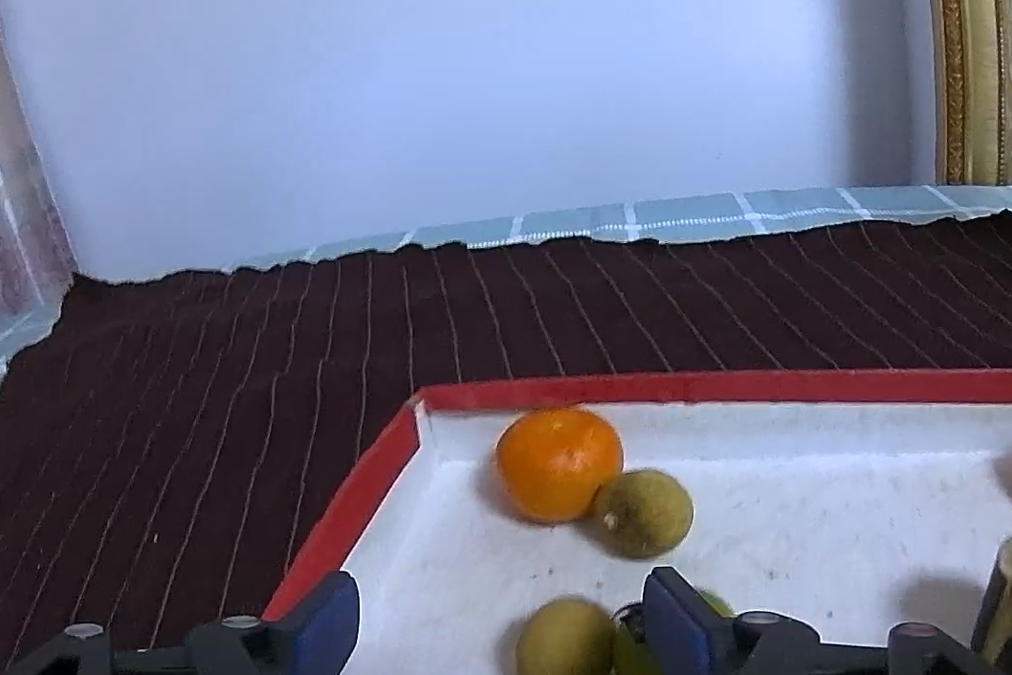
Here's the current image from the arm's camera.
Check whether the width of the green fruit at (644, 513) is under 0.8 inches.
no
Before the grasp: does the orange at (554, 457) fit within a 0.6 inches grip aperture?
no
